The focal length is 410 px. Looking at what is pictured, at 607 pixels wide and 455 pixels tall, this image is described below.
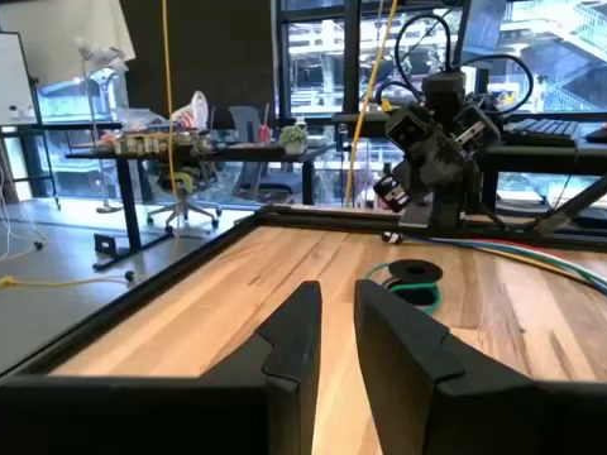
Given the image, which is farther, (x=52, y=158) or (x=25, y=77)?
(x=52, y=158)

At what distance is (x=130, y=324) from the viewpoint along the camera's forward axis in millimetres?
479

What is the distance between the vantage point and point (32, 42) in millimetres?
3886

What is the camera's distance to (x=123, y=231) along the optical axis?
338.6 cm

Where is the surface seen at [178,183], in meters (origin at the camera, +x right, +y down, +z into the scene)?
(-1.106, -0.386, 3.607)

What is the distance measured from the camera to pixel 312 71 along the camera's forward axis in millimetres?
3524

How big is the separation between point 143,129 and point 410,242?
2.211 metres

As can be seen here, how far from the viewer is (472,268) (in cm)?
61.4

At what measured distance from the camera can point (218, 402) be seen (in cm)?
3.4

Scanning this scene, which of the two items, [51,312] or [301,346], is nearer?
[301,346]

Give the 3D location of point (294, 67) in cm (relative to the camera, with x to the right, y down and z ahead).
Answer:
(-8.5, -138.6, 355.2)

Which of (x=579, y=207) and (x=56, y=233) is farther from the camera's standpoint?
(x=56, y=233)

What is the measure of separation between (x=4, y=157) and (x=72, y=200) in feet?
2.530

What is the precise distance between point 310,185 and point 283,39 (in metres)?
1.638

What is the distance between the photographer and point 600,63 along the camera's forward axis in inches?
122.50

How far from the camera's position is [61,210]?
421.7 centimetres

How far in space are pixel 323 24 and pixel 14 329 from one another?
3.074 metres
